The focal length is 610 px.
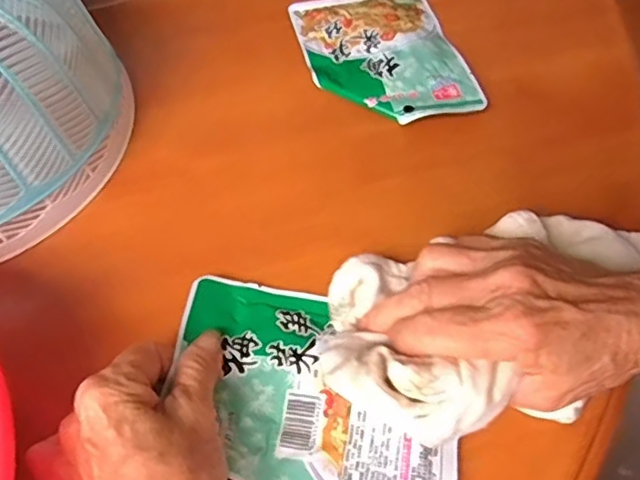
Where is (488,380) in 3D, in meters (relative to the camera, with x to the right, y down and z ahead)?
(0.077, 0.064, 0.275)

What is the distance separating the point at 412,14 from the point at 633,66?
0.548 feet

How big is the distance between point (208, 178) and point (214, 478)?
0.21m

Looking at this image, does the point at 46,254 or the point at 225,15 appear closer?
the point at 46,254

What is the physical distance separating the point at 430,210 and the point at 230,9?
246 mm

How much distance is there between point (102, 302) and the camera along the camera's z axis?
353 millimetres

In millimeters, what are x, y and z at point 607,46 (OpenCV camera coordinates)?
(216, -146, 454)

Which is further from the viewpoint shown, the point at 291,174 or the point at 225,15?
the point at 225,15

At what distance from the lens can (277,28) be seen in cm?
47.7

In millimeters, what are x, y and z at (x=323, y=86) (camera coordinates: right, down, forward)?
(2, -110, 434)

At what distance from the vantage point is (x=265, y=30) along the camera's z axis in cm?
47.8

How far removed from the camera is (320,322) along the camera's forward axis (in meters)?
0.34

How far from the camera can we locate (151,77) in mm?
453

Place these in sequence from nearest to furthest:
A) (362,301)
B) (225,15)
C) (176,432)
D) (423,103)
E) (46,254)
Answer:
(176,432) < (362,301) < (46,254) < (423,103) < (225,15)

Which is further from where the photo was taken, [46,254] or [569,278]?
[46,254]

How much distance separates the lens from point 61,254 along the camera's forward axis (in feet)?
1.22

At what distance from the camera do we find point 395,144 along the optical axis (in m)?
0.41

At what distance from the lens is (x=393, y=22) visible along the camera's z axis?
0.46 metres

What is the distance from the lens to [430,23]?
47.4cm

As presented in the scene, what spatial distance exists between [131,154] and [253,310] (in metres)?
0.15

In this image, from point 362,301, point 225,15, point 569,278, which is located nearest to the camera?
point 569,278

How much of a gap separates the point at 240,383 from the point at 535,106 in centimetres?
28.3

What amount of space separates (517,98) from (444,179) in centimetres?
9.8
